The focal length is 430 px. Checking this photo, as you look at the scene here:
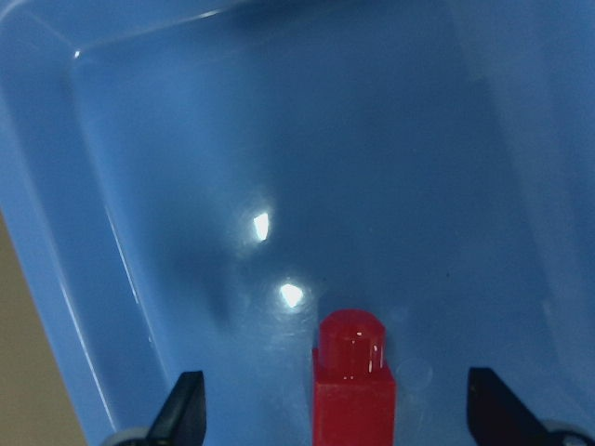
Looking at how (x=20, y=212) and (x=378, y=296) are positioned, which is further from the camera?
(x=378, y=296)

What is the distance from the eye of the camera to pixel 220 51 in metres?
0.174

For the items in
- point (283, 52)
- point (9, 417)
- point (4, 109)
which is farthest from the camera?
point (9, 417)

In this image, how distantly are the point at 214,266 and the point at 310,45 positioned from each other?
10.1 cm

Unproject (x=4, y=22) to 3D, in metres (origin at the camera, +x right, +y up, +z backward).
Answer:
(-0.100, 0.068, -0.145)

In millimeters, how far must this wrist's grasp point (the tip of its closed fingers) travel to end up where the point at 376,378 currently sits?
18

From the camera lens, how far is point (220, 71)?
175 mm

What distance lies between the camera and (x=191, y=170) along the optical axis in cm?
18.1

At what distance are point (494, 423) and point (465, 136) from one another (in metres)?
0.109

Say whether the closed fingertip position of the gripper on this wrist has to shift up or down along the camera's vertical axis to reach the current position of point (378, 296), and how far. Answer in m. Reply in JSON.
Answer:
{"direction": "up", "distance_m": 0.026}

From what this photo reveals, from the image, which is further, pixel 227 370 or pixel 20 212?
pixel 227 370

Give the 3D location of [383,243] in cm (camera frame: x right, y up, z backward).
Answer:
(3.6, -0.8, -18.6)

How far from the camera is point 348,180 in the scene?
0.597 feet

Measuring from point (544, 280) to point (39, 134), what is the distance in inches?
8.35

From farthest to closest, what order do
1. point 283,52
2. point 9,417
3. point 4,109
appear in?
point 9,417 > point 283,52 > point 4,109

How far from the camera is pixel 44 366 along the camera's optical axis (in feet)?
0.640

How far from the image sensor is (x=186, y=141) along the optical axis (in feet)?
0.589

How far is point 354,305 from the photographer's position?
0.626 ft

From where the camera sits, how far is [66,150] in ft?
0.552

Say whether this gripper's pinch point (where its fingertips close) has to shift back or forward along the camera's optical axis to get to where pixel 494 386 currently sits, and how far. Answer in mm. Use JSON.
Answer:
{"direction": "back", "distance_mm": 30}

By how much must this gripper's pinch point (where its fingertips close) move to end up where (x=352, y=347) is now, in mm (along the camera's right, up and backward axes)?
(8, 9, -8)

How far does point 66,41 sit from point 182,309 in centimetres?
11.6

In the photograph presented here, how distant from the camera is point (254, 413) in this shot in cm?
19.8

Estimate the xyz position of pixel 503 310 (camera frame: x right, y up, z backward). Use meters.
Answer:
(0.090, -0.038, -0.190)

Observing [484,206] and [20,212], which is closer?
[20,212]

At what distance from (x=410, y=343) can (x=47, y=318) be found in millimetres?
147

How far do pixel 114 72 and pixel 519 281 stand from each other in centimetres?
19.2
